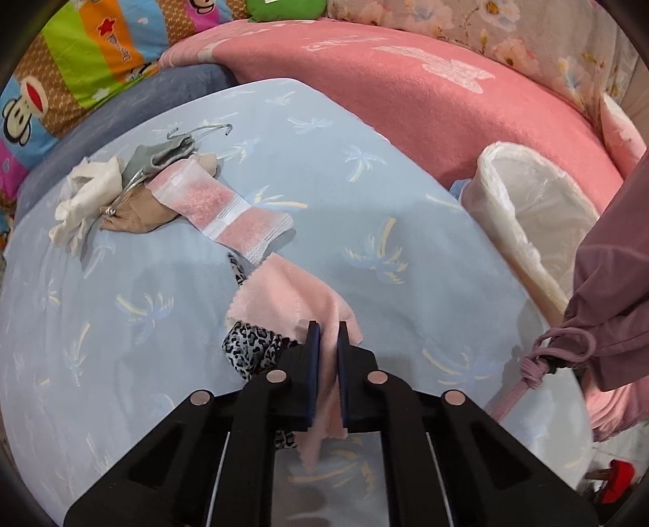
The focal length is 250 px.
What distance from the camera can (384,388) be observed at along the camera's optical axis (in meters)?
0.071

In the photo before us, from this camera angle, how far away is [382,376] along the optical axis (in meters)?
0.077

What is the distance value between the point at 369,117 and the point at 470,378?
395 millimetres

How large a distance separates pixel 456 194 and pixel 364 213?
15.7 cm

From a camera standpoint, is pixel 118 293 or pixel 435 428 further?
pixel 118 293

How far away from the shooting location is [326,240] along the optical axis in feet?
0.534

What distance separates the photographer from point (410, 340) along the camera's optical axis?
13.2 centimetres

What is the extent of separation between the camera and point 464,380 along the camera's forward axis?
0.392ft

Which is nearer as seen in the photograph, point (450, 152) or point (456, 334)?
point (456, 334)

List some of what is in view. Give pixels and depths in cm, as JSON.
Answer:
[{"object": "soft pink fleece rag", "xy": [290, 302], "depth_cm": 12.3}, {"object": "pale-blue bench", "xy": [122, 284], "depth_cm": 14.1}]

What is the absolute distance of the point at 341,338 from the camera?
4.09 inches

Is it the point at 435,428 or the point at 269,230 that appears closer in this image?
the point at 435,428

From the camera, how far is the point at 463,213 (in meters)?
0.182

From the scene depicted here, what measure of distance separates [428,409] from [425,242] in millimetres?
121

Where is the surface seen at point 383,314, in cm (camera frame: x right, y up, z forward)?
(3.0, -2.8, 13.9)

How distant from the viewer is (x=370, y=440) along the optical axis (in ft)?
0.343

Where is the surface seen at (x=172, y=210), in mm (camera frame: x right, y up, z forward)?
(-120, 42, 159)

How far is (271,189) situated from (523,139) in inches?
13.03
